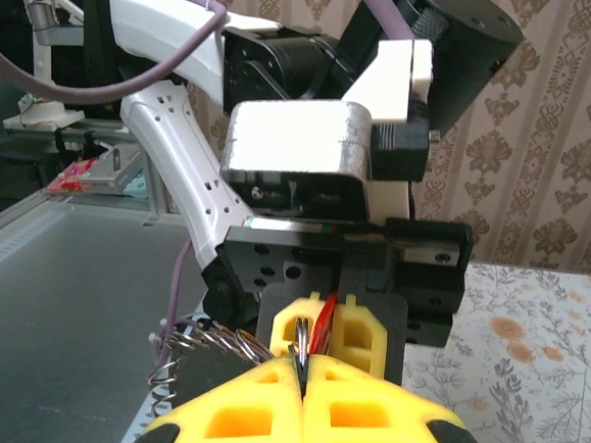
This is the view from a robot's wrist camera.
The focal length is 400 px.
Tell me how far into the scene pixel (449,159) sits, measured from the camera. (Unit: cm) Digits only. 64.2
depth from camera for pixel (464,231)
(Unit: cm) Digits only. 15.4
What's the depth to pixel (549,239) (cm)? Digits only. 67.6
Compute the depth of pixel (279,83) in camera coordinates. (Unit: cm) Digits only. 22.9
